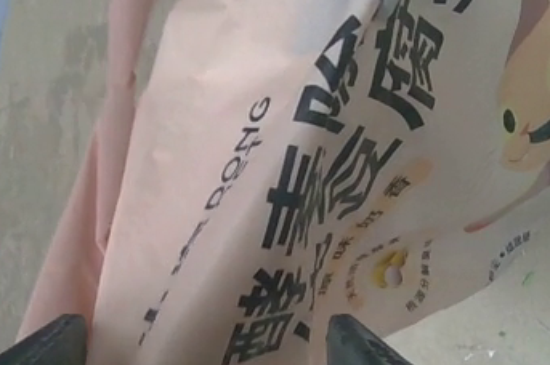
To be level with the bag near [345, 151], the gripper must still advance two centimetres.
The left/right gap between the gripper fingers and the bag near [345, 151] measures three centimetres right.
